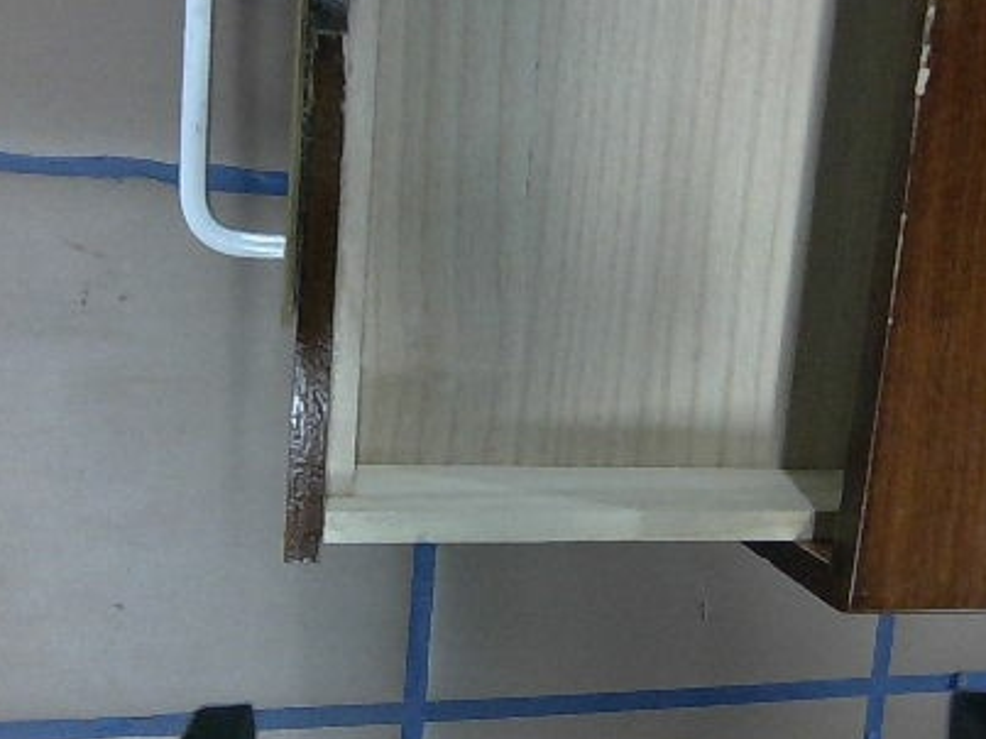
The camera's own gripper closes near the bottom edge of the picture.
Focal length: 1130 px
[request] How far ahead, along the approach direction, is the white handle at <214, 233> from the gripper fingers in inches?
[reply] Still 6.8 inches.
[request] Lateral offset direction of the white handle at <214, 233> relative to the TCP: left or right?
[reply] Left, I think.
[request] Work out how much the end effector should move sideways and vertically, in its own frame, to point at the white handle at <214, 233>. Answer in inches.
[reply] Go 3.8 inches left and 2.5 inches up.
